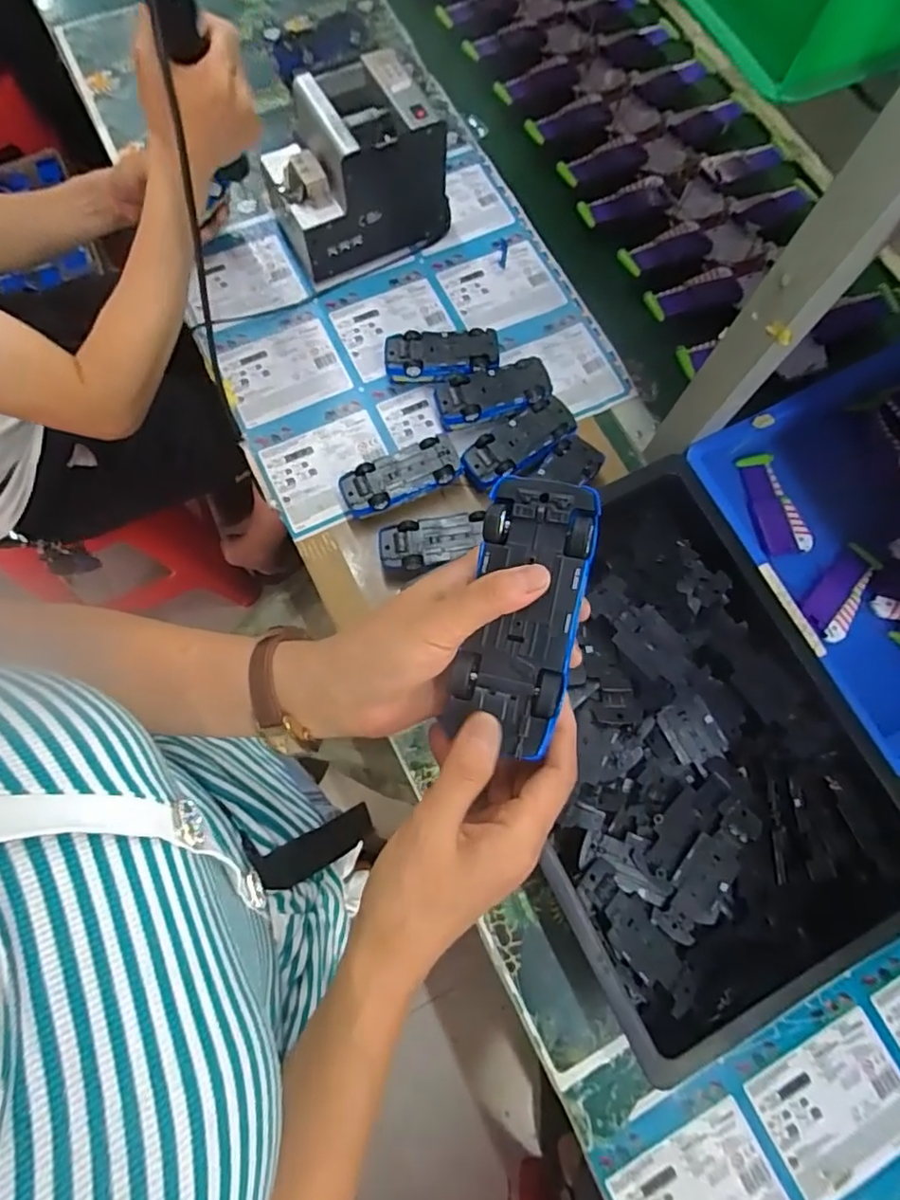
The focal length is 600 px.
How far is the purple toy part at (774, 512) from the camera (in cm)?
68.8
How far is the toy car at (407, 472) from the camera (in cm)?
65.7
